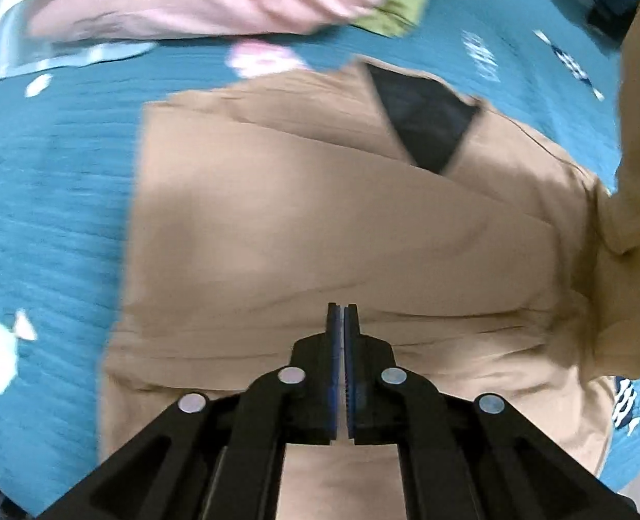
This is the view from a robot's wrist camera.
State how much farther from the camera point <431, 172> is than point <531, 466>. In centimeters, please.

18.4cm.

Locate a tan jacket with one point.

<340, 222>

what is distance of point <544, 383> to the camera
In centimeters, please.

19.9cm.

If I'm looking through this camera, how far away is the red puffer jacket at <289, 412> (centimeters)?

Not in this picture.

